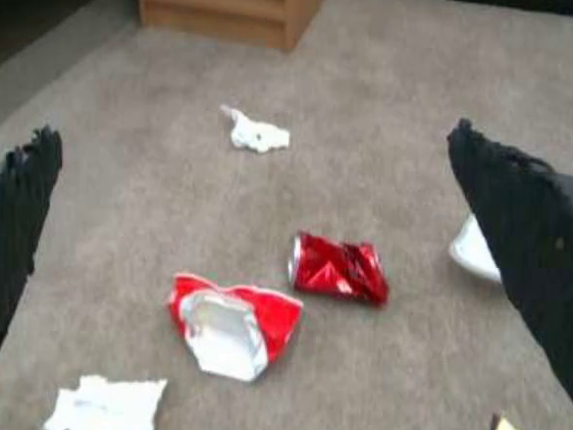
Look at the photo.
Compute the depth of the can in camera coordinates. Report lengths in m. Answer in JSON.
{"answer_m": 0.581}
Let me know the length of the can. Report lengths in m. Answer in JSON.
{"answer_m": 0.113}
